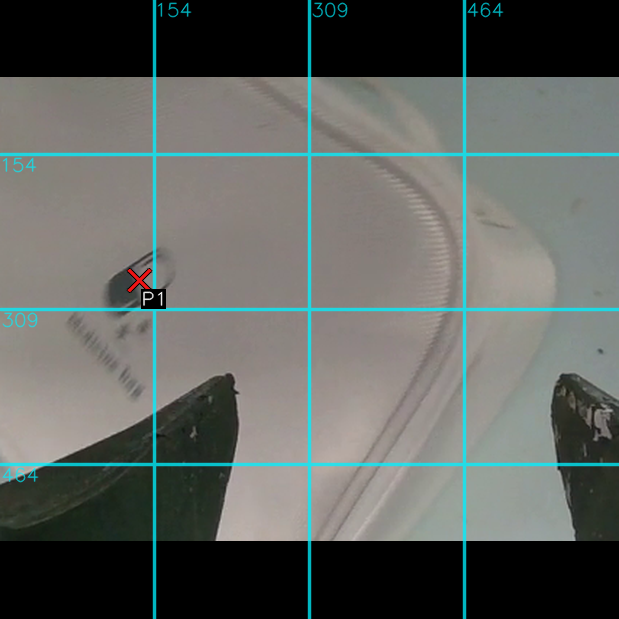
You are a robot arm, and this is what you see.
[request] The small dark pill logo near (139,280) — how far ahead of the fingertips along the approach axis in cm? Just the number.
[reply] 8.3
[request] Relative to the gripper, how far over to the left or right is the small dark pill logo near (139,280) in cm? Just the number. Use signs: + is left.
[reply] 9.9
